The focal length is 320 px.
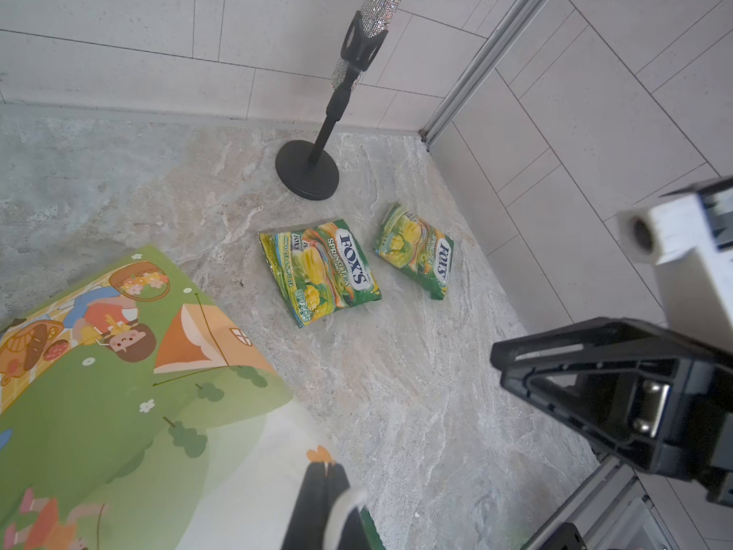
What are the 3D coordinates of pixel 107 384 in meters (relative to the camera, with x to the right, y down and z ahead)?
(-0.157, 0.062, 0.172)

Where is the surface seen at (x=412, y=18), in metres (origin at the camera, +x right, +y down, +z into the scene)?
(0.070, -0.392, 0.557)

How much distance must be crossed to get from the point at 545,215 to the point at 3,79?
2.828 ft

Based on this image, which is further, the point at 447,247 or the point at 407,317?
the point at 447,247

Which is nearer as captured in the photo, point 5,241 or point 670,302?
point 670,302

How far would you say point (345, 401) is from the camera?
0.40 meters

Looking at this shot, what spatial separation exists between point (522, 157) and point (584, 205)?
142 mm

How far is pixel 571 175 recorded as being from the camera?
2.108 feet

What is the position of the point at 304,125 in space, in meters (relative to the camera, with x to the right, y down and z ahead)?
(-0.119, -0.255, 0.589)

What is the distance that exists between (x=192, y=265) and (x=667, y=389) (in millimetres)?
421

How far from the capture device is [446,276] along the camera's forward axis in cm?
57.6

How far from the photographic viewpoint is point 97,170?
365mm

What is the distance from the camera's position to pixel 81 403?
0.16 m

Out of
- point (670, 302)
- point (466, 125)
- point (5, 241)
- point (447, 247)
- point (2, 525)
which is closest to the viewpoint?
point (2, 525)

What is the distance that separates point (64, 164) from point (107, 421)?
359mm

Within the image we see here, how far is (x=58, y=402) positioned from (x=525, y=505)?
1.845 ft

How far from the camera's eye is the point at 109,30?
365 mm

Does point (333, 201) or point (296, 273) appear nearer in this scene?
point (296, 273)

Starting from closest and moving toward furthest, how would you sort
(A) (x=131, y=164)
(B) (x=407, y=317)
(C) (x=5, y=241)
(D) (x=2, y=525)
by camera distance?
(D) (x=2, y=525)
(C) (x=5, y=241)
(A) (x=131, y=164)
(B) (x=407, y=317)

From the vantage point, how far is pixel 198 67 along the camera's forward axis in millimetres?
449

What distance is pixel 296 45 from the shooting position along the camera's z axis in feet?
1.63

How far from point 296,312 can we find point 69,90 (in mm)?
411

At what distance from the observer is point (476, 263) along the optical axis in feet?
2.18
